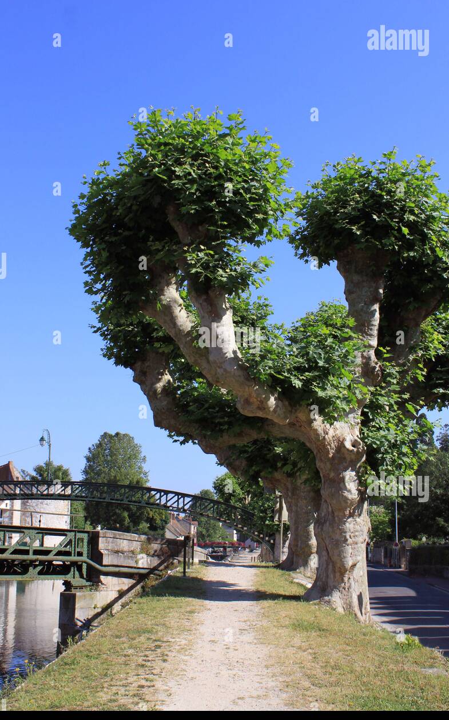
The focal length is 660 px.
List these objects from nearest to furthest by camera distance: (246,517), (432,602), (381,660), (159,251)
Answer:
1. (381,660)
2. (159,251)
3. (432,602)
4. (246,517)

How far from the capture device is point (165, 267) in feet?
45.5

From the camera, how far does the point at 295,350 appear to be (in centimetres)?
1372

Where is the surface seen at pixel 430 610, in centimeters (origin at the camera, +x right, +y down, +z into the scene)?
(765, 931, 2441)

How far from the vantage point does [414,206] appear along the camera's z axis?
49.5 ft

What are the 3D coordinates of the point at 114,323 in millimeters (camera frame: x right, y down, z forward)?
(-2539, -829, 15205)

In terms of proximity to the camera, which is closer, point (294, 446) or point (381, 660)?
point (381, 660)

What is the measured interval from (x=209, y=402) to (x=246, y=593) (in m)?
5.33

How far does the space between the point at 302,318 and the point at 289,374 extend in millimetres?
1984

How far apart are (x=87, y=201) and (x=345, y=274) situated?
21.6ft

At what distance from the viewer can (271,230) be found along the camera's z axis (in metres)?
13.6

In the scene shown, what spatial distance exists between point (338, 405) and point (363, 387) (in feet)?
2.88

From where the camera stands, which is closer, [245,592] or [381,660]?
[381,660]

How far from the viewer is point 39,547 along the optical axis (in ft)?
70.6

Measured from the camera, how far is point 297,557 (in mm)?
24163

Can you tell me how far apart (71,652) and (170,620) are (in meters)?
2.89

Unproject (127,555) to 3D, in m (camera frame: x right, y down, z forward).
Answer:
(-3.71, 7.47, 25.18)

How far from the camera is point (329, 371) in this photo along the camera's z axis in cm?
1351

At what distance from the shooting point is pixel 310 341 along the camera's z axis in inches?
544

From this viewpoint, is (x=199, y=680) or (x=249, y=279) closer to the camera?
(x=199, y=680)

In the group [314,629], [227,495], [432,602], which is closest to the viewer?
[314,629]

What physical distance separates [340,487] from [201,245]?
6.31 m

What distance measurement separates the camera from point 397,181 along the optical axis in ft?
50.8
